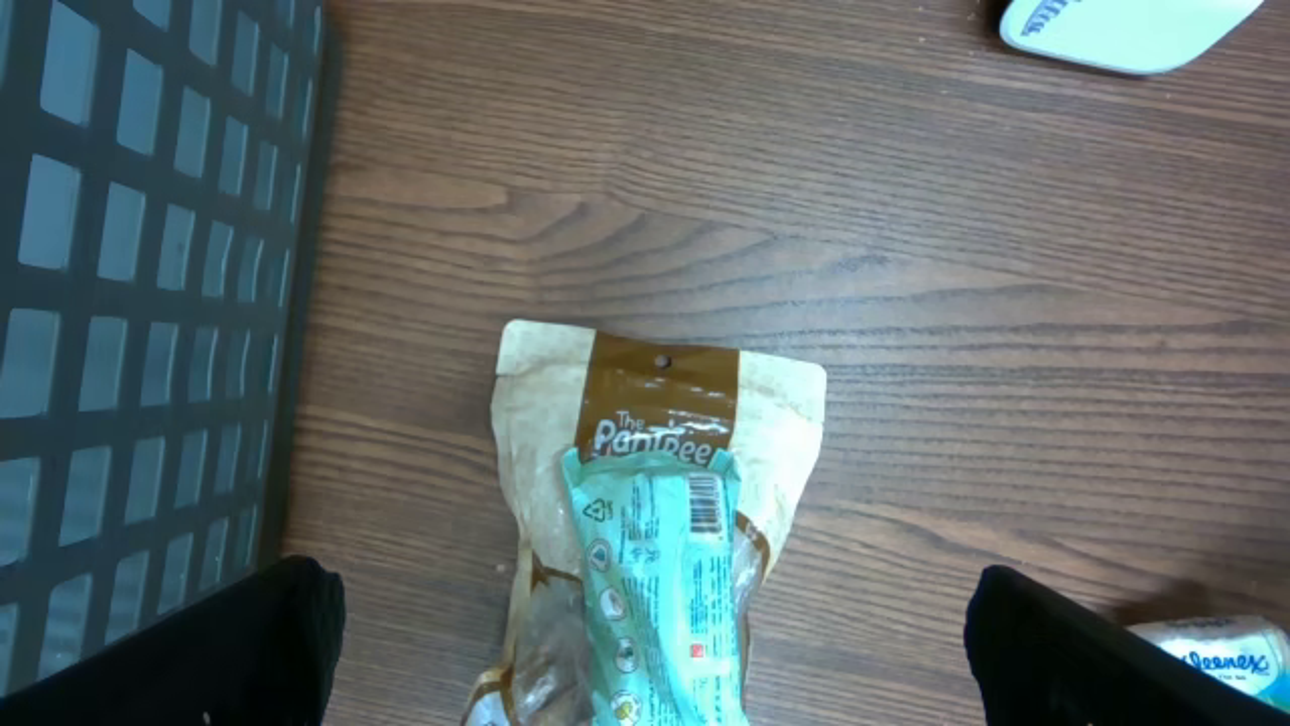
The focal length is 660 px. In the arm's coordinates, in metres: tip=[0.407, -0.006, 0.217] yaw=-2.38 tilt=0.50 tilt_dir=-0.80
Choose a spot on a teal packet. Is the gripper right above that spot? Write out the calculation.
Teal packet: pixel (652, 501)
Spot straight below the gripper: (647, 462)
Gap right in the picture: about 0.001 m
Gap up in the picture: about -0.015 m
Picture right, in the arm's axes = (cos(yaw), sin(yaw)) = (cos(-2.38), sin(-2.38)) = (-0.724, -0.690)
Picture up, in the arm's axes = (-sin(yaw), cos(yaw)) = (0.690, -0.724)
Move = gap right * picture right + gap up * picture up = 0.001 * (-0.724, -0.690) + (-0.015) * (0.690, -0.724) = (-0.011, 0.010) m
Goal = tip + move = (0.407, -0.006) + (-0.011, 0.010) = (0.396, 0.004) m
Length of the move = sqrt((-0.011)^2 + 0.010^2) = 0.015 m
Lined up (within 0.02 m)? 0.015 < 0.02, so yes
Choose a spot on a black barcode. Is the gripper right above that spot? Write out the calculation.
Black barcode: pixel (706, 482)
Spot straight below the gripper: (647, 462)
Gap right in the picture: about 0.024 m
Gap up in the picture: about -0.009 m
Picture right, in the arm's axes = (cos(yaw), sin(yaw)) = (cos(-2.38), sin(-2.38)) = (-0.724, -0.690)
Picture up, in the arm's axes = (-sin(yaw), cos(yaw)) = (0.690, -0.724)
Move = gap right * picture right + gap up * picture up = 0.024 * (-0.724, -0.690) + (-0.009) * (0.690, -0.724) = (-0.024, -0.010) m
Goal = tip + move = (0.407, -0.006) + (-0.024, -0.010) = (0.383, -0.016) m
Length of the move = sqrt((-0.024)^2 + (-0.010)^2) = 0.026 m
Lined up (within 0.02 m)? 0.026 >= 0.02, so no
